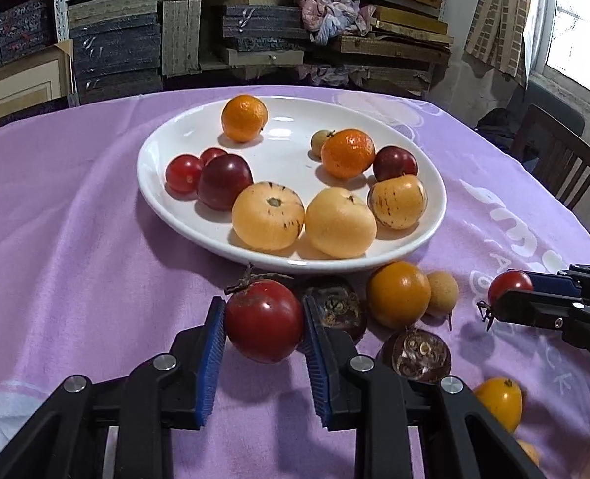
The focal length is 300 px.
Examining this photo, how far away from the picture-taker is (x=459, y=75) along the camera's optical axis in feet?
4.508

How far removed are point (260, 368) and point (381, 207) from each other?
0.129m

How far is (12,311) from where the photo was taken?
0.130 metres

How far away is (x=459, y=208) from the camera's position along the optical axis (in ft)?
0.915

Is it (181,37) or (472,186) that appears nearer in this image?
(472,186)

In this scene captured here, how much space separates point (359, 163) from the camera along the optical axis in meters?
0.241

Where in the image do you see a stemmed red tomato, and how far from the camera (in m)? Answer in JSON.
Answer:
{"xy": [263, 326], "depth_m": 0.103}

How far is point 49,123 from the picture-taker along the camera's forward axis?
0.335 meters

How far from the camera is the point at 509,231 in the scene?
10.38 inches

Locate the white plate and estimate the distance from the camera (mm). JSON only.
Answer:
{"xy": [159, 199], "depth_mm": 182}

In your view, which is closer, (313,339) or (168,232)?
(313,339)

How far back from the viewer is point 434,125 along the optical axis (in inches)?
17.96

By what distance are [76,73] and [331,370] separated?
1426 mm

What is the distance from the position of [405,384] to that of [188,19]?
1382 mm

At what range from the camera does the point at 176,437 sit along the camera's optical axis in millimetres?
111

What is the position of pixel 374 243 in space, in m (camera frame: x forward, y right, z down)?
(0.210, 0.056, 0.003)

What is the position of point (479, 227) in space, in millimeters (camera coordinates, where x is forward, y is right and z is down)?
(260, 184, -10)

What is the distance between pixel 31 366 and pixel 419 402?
17.5cm

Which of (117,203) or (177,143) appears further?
(177,143)
